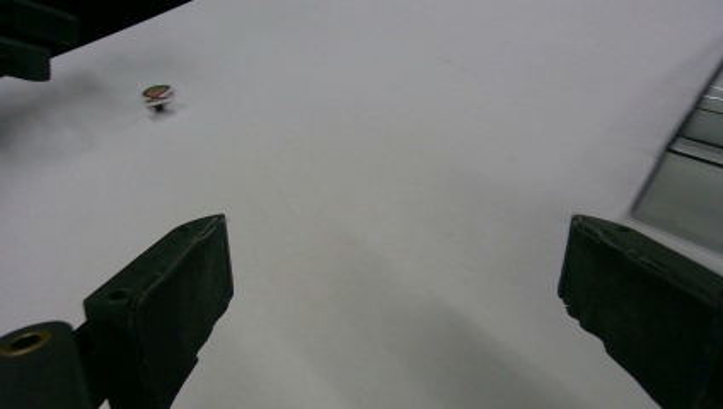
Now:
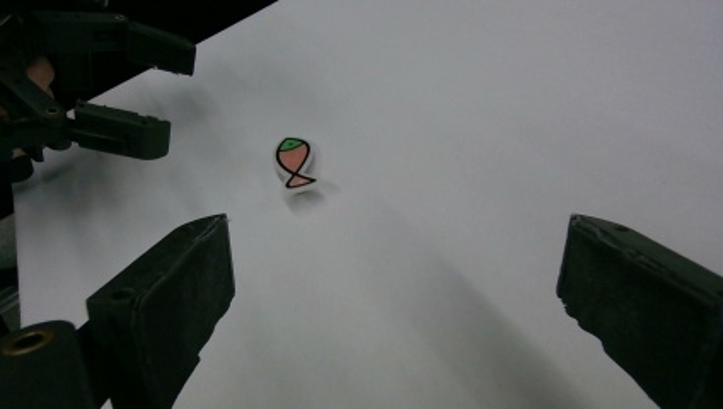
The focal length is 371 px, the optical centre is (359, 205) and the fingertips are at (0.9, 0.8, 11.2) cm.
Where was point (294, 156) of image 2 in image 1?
[156, 91]
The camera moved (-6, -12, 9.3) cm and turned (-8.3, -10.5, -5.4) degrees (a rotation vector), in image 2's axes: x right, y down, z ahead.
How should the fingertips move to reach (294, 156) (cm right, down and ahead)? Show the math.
In image 1: (156, 91)
Lens distortion: small
With the camera's turn undone = (156, 91) rotated by (8.3, 10.5, 5.4) degrees = (242, 25)
Shift in y = 25 - 156 = -131 px
Pixels from centre = 25 - 205 = -180 px
Depth = (focal length × move down - pixels from centre × move ahead) / shift = (371 × (-12) - (-180) × 9.3) / (-131) = (-4452 - (-1674)) / (-131) = -2778 / (-131) = 21.2 cm
Right of the camera = (x - centre x) × depth / focal length = (294 - 359) × 21.2 / 371 = -3.7 cm
Down from the camera = (y - centre y) × depth / focal length = (156 - 205) × 21.2 / 371 = -2.8 cm
From the fingertips = (right, down, depth) - fingertips = (-3.7, -2.8, 21.2) - (0.9, 0.8, 11.2) = (-4.6, -3.6, 10.0) cm
Between the fingers? no
